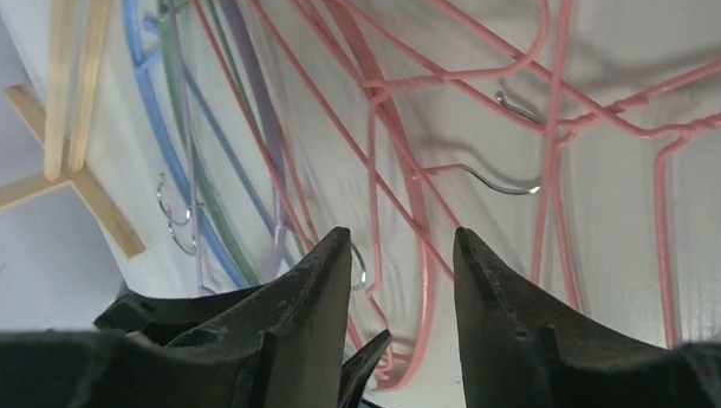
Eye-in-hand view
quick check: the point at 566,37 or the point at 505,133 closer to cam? point at 566,37
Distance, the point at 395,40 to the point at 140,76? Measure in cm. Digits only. 29.9
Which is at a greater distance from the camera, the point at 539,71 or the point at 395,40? point at 395,40
